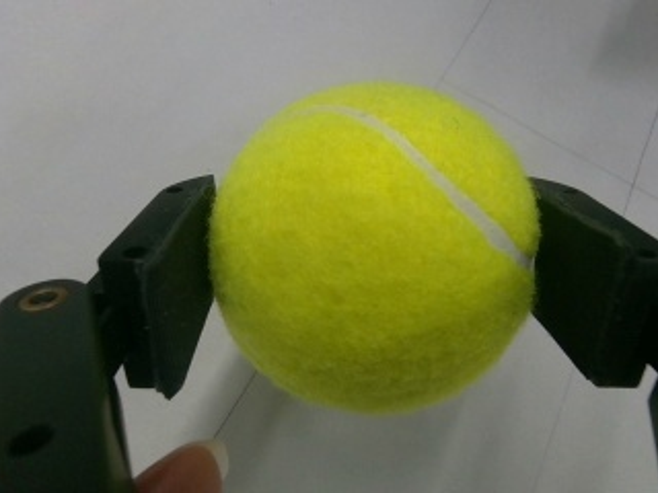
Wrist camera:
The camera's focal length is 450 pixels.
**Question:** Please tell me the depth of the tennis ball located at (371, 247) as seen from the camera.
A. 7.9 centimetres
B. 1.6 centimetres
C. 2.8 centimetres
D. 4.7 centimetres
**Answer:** A

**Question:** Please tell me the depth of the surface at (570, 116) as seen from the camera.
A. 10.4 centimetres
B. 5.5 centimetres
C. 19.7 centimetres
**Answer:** C

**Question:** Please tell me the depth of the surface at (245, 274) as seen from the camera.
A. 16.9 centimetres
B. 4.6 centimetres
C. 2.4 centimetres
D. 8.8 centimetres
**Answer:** D

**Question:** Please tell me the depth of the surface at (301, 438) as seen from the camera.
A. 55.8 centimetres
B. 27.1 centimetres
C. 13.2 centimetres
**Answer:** C

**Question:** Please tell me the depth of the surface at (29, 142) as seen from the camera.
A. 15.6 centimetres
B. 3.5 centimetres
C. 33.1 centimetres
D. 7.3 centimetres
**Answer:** A

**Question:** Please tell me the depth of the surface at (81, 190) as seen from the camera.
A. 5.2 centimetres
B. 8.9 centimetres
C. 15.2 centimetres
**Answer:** C

